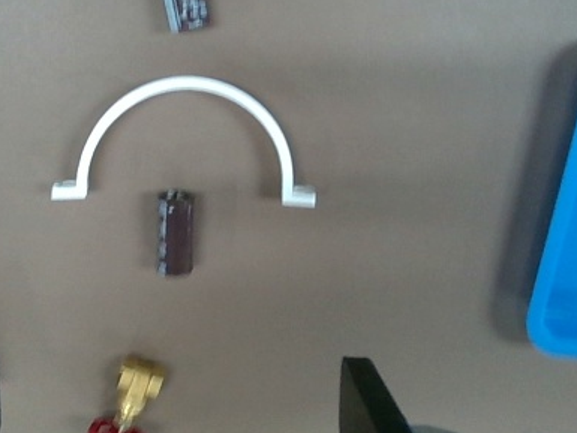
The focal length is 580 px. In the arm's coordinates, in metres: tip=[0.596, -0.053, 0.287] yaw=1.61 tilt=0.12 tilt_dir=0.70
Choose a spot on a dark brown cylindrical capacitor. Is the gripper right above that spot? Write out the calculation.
Dark brown cylindrical capacitor: at (176, 203)
Going straight down, the gripper lands at: (163, 178)
Error right in the picture ≈ 0.008 m
Error up in the picture ≈ -0.014 m
Picture right, in the arm's axes = (cos(yaw), sin(yaw)) = (cos(1.61), sin(1.61)) = (-0.039, 0.999)
Picture up, in the arm's axes = (-sin(yaw), cos(yaw)) = (-0.999, -0.039)
Move = error right * picture right + error up * picture up = 0.008 * (-0.039, 0.999) + (-0.014) * (-0.999, -0.039) = (0.014, 0.009) m
Goal = tip + move = (0.596, -0.053) + (0.014, 0.009) = (0.610, -0.044) m
Distance to move = sqrt(0.014^2 + 0.009^2) = 0.017 m
Lined up (within 0.02 m)? 0.017 < 0.02, so yes
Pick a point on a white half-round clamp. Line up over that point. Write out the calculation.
White half-round clamp: at (295, 195)
Going straight down, the gripper lands at: (163, 178)
Error right in the picture ≈ 0.099 m
Error up in the picture ≈ -0.012 m
Picture right, in the arm's axes = (cos(yaw), sin(yaw)) = (cos(1.61), sin(1.61)) = (-0.039, 0.999)
Picture up, in the arm's axes = (-sin(yaw), cos(yaw)) = (-0.999, -0.039)
Move = error right * picture right + error up * picture up = 0.099 * (-0.039, 0.999) + (-0.012) * (-0.999, -0.039) = (0.008, 0.099) m
Goal = tip + move = (0.596, -0.053) + (0.008, 0.099) = (0.604, 0.046) m
Distance to move = sqrt(0.008^2 + 0.099^2) = 0.099 m
Lined up already (within 0.02 m)? 0.099 >= 0.02, so no
